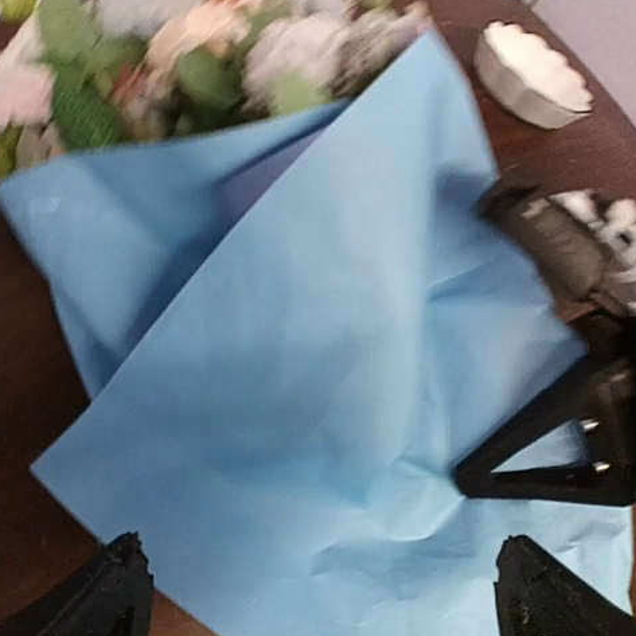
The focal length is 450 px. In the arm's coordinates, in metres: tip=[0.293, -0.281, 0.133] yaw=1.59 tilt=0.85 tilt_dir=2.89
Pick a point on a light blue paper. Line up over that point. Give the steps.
Light blue paper: at (276, 436)
Going straight down, the gripper lands at: (262, 539)
Offset right in the picture ≈ 0.002 m
Offset up in the picture ≈ 0.041 m
Picture right, in the arm's axes = (cos(yaw), sin(yaw)) = (cos(1.59), sin(1.59)) = (-0.019, 1.000)
Picture up, in the arm's axes = (-sin(yaw), cos(yaw)) = (-1.000, -0.019)
Move = offset right × picture right + offset up × picture up = 0.002 × (-0.019, 1.000) + 0.041 × (-1.000, -0.019) = (-0.041, 0.001) m
New position = tip + move = (0.293, -0.281) + (-0.041, 0.001) = (0.252, -0.280) m
Length of the move = √((-0.041)² + 0.001²) = 0.041 m
Already lined up (within 0.02 m)? 0.041 ≥ 0.02, so no
